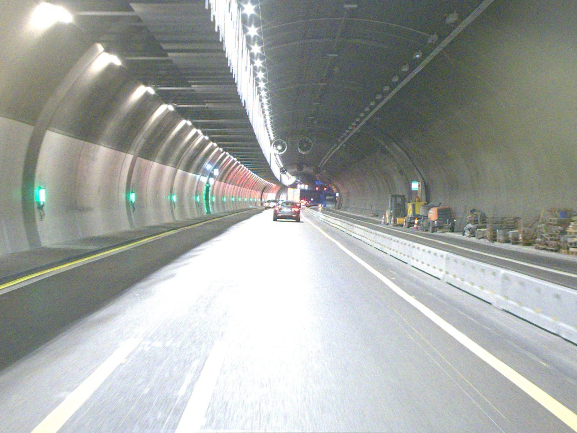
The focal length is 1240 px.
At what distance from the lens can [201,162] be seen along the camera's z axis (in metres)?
77.5

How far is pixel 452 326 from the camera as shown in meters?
15.0

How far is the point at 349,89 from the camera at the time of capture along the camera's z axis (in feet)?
240

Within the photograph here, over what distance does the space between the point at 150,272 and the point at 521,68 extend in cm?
2297

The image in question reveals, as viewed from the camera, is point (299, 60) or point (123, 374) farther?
point (299, 60)

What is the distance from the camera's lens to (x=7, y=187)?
27357mm

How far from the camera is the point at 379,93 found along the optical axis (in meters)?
71.3

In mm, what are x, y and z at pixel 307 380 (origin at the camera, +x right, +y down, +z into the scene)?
(155, 1373, 10405)

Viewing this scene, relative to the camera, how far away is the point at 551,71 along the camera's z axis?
39.6 metres

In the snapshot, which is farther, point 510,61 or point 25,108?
point 510,61

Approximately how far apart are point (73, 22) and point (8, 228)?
15.6 feet

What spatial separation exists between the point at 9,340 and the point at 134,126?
3117 centimetres

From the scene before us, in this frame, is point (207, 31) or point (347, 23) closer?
point (207, 31)

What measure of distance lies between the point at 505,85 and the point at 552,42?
10507mm

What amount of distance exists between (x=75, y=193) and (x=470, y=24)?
14.0 metres

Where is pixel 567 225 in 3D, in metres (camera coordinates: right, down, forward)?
(9.21, 0.31, 40.80)

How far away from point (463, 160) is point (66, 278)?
174 feet

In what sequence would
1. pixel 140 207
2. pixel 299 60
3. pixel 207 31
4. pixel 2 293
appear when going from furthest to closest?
pixel 299 60 → pixel 140 207 → pixel 207 31 → pixel 2 293

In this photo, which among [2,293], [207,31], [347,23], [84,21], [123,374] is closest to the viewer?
[123,374]

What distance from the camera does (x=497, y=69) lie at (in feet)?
150

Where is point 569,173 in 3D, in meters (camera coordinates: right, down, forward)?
(10.59, -1.60, 46.55)

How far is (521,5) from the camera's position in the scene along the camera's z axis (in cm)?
3499

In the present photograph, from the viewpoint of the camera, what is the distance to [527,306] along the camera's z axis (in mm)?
15832
